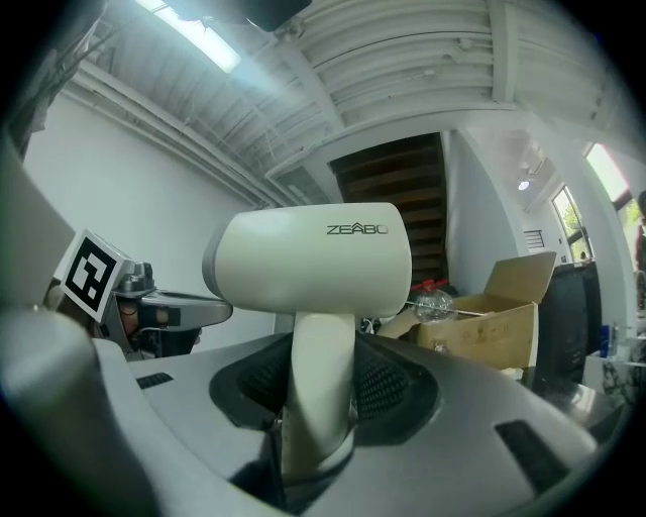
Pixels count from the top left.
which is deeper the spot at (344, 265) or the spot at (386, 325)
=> spot at (386, 325)
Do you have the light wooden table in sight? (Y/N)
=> N.
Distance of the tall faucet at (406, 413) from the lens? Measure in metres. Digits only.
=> Tall faucet not found.
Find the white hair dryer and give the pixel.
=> (313, 268)
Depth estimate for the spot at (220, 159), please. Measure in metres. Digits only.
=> 1.36
